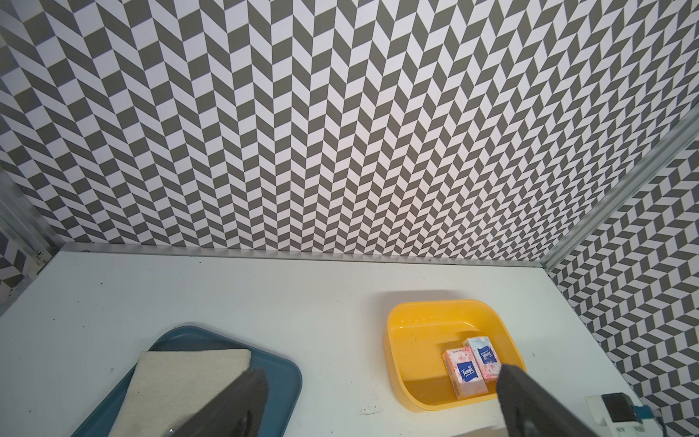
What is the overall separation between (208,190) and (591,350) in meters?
0.884

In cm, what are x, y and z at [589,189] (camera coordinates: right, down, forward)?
(55.6, -8.9, 59.8)

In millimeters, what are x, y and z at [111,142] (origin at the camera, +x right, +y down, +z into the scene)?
(-357, -112, 344)

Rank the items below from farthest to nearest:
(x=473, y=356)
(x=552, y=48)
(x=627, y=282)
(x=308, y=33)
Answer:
(x=627, y=282) > (x=473, y=356) > (x=552, y=48) > (x=308, y=33)

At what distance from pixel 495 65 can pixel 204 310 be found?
0.601 m

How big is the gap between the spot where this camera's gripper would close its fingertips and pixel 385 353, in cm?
37.3

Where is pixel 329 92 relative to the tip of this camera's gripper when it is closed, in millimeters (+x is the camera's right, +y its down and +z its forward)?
(-48, -231, 251)

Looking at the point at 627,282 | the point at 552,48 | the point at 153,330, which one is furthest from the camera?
the point at 627,282

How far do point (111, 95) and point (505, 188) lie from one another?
2.230 ft

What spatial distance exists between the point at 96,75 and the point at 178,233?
0.824 feet

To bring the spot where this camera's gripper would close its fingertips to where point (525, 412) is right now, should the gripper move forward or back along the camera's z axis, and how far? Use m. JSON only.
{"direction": "back", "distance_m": 0.027}

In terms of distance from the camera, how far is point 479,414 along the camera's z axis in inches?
16.46

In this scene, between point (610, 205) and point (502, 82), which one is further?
point (610, 205)

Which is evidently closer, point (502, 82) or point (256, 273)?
point (502, 82)

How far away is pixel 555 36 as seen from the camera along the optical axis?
0.349 metres

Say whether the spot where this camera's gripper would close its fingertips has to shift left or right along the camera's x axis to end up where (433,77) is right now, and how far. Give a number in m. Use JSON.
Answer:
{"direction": "right", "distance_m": 0.103}

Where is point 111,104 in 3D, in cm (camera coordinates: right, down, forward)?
(-32.6, -14.9, 31.3)

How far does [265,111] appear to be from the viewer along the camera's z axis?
34.8 centimetres

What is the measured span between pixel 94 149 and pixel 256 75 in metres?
0.259

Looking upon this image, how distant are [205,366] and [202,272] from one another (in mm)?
177

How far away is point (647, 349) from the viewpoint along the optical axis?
1.802 feet

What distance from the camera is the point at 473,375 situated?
42.5cm

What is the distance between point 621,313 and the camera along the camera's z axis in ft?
1.968

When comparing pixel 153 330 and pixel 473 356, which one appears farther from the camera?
pixel 473 356

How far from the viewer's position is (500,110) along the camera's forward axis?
1.362ft

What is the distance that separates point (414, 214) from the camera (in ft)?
1.781

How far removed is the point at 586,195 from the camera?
0.609 metres
